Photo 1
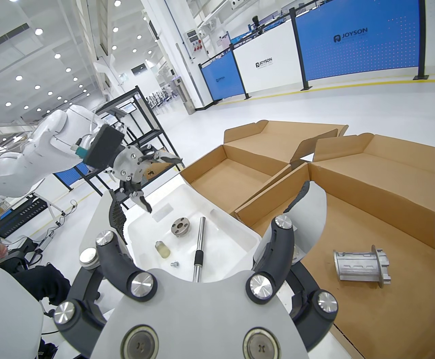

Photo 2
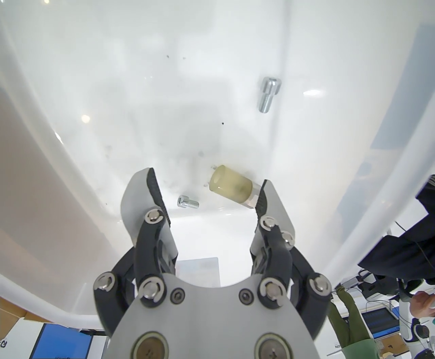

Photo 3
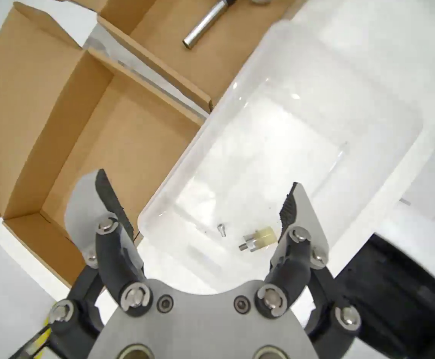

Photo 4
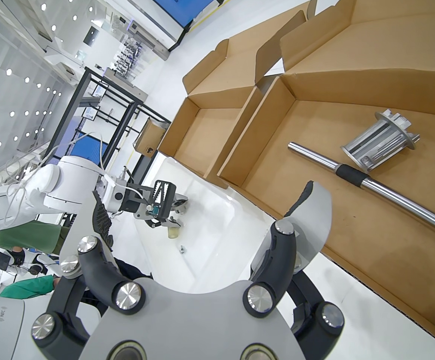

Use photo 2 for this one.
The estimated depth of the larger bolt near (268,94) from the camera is 11 cm.
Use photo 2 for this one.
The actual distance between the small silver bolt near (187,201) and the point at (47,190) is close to 12 cm.
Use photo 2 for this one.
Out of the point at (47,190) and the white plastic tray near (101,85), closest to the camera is the white plastic tray near (101,85).
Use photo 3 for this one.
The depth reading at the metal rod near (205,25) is 27 cm.
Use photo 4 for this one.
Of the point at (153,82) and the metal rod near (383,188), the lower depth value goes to the metal rod near (383,188).
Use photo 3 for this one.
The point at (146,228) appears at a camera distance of 21 cm.
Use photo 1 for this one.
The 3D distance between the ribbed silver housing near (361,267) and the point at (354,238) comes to 8 cm.
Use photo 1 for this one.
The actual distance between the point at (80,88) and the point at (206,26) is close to 434 cm.
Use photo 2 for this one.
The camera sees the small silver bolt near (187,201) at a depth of 17 cm.
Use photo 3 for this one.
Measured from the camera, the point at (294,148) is 29 cm away.
